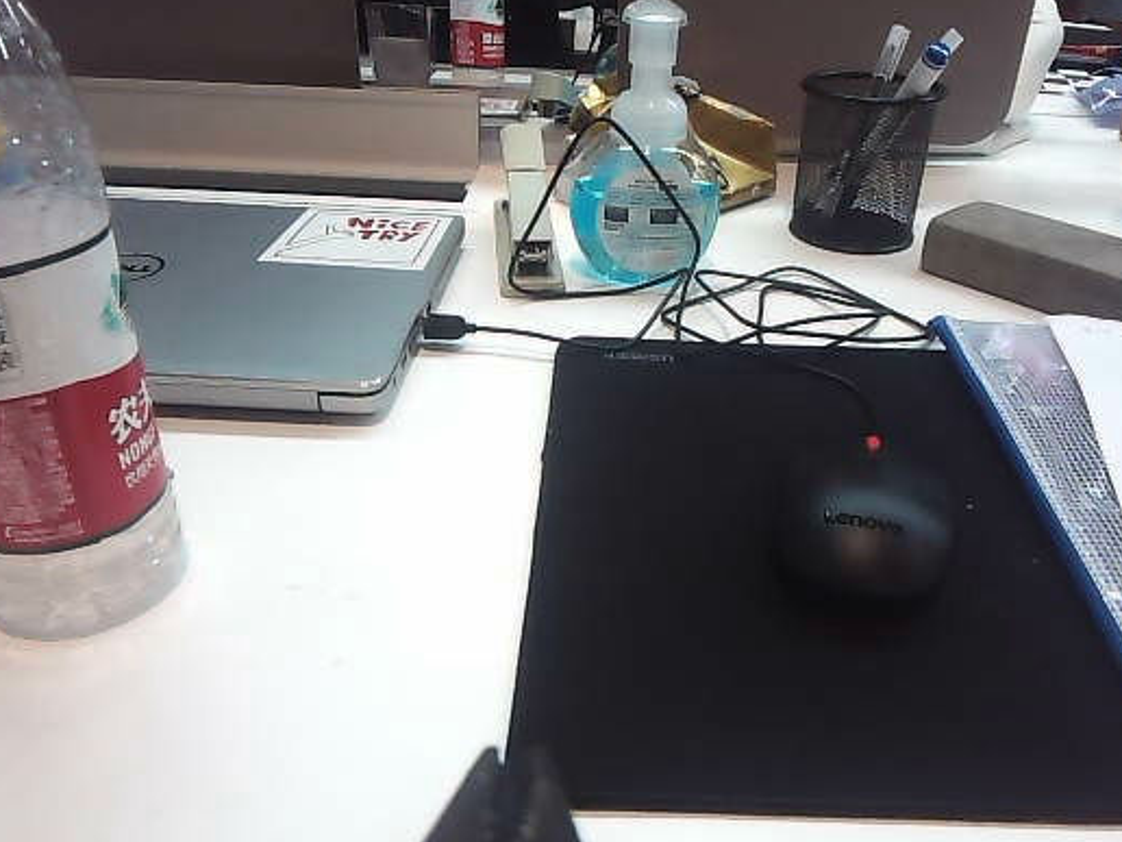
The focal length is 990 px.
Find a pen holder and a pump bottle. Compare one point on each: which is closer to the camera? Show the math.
Pen holder: pixel (864, 157), depth ≈ 62.9 cm
Pump bottle: pixel (646, 192), depth ≈ 55.5 cm
Comparison: 55.5 < 62.9
Closer: pump bottle
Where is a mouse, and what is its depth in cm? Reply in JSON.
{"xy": [864, 518], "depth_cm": 33.4}
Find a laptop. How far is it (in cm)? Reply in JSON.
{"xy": [275, 288], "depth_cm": 51.0}
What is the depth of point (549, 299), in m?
0.56
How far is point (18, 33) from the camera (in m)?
0.25
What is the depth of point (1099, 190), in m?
0.78
